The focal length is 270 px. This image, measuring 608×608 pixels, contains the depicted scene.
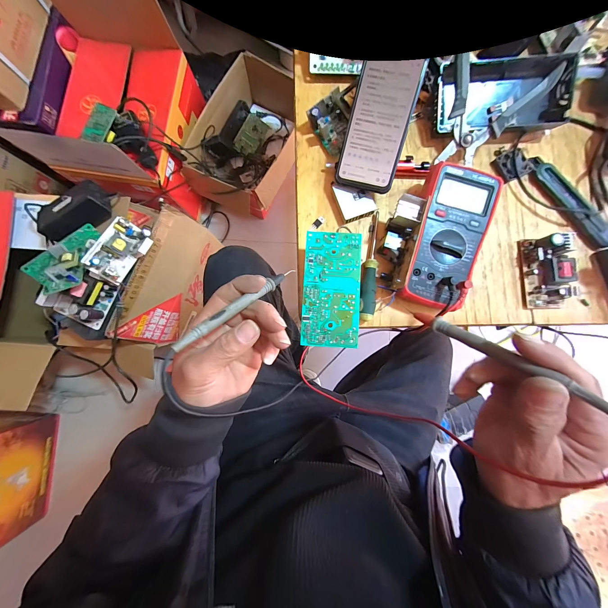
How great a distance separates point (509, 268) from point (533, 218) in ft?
0.272

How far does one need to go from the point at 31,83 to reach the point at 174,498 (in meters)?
0.983

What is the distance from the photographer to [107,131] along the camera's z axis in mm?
618

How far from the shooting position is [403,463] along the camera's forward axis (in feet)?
1.616

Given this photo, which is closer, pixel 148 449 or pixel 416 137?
pixel 148 449

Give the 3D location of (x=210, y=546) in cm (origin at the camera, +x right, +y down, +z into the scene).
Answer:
(-8.4, 21.8, 23.8)

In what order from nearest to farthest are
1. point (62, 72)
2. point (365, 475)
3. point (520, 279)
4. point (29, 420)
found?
point (365, 475) < point (520, 279) < point (62, 72) < point (29, 420)

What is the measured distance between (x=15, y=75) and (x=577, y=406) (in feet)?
3.689

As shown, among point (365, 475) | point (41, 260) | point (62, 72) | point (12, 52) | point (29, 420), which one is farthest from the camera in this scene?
point (29, 420)

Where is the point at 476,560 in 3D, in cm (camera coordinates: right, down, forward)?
(15.4, 23.0, 23.7)

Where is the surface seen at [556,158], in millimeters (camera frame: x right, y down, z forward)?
(374, -215, 393)

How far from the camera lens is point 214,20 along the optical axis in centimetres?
93.3

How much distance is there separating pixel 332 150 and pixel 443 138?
0.538 ft

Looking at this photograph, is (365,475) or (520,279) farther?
(520,279)

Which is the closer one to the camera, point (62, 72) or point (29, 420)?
point (62, 72)

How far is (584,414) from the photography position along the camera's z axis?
0.164 meters

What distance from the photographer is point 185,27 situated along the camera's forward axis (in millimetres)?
902

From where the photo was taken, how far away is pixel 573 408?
0.167 m

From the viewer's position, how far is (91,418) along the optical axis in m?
0.948

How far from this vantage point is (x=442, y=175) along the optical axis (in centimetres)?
33.9

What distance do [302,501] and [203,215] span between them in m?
0.920

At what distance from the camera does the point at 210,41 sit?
974 mm

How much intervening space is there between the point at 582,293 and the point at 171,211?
737 mm
